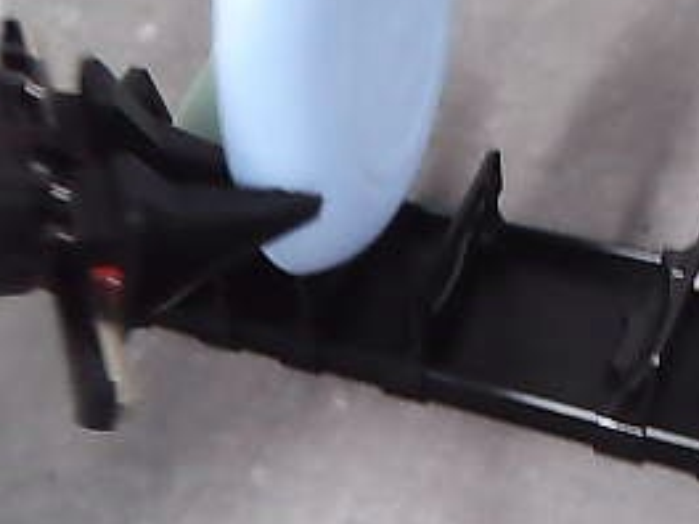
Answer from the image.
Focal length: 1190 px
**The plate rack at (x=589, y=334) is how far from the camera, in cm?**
~59.9 cm.

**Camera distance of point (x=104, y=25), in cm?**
~84.6 cm.

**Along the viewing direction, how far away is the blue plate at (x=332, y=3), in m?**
~0.454 m.

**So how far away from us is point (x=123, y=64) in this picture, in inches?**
~32.1 in.

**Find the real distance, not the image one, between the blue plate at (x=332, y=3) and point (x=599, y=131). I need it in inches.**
~11.4 in.

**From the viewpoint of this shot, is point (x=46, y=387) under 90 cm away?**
Yes.

